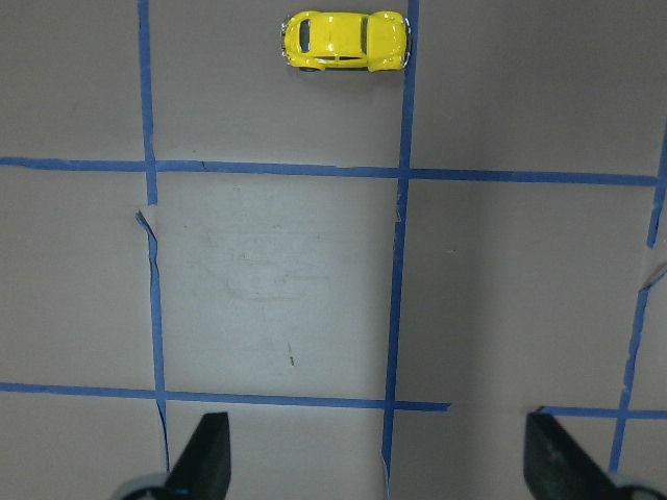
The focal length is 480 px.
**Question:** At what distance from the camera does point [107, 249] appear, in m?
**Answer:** Point [107, 249] sits about 0.481 m away.

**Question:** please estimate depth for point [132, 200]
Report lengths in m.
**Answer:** It's roughly 0.470 m from the lens.

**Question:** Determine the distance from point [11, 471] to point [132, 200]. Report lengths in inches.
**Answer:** Looks like 13.7 in.

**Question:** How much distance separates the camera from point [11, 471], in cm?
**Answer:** Depth: 53.8 cm.

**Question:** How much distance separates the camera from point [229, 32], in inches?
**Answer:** Its depth is about 17.2 in.

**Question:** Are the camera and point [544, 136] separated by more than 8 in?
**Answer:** yes

